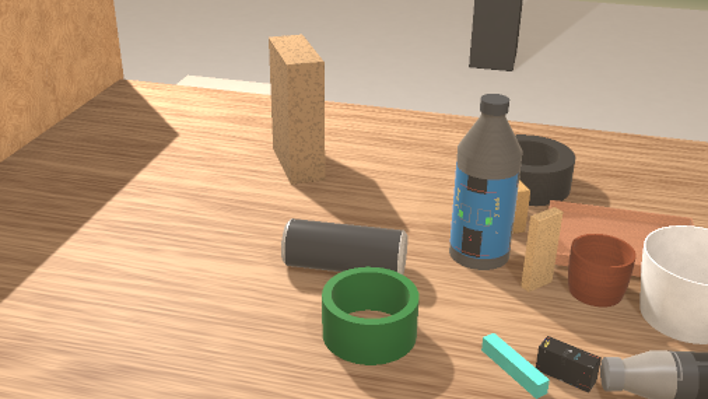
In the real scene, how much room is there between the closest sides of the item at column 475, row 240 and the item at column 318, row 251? 5.4 centimetres
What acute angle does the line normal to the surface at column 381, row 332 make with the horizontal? 0 degrees
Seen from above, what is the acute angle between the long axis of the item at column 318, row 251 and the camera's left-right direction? 11 degrees
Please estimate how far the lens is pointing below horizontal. 29 degrees
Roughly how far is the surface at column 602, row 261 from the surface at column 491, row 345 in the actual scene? 19.8 centimetres
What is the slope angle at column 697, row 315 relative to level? 82 degrees
